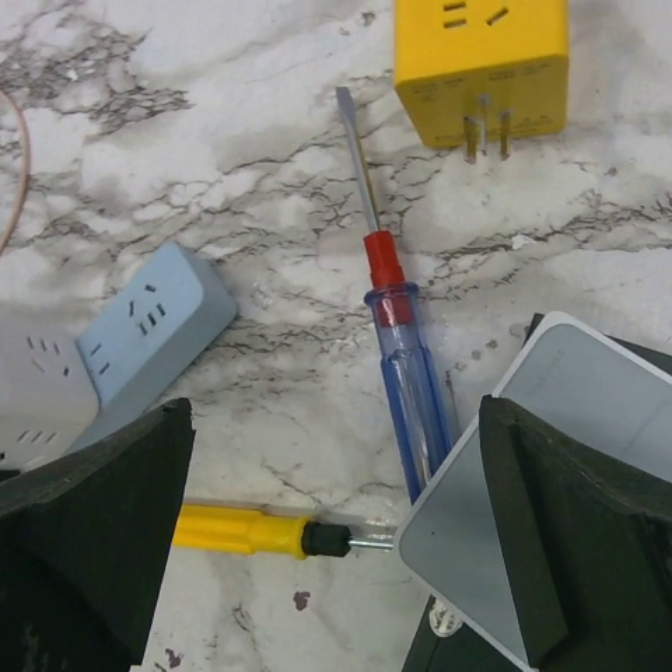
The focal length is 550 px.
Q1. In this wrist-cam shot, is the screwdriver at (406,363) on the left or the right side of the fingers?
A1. right

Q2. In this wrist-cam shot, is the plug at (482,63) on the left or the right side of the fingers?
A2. right

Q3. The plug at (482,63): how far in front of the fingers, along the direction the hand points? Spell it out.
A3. four inches

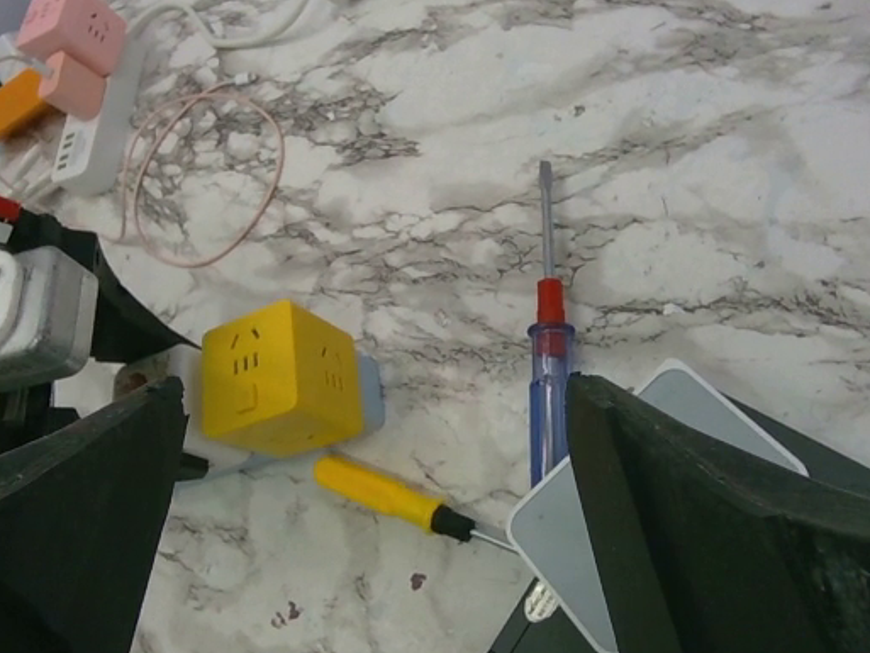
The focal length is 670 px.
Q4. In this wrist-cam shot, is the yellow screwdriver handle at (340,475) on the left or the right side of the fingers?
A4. left

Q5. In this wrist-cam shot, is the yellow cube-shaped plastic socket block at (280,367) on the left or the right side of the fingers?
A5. left

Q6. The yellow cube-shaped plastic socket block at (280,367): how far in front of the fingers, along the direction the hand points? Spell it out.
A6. four inches

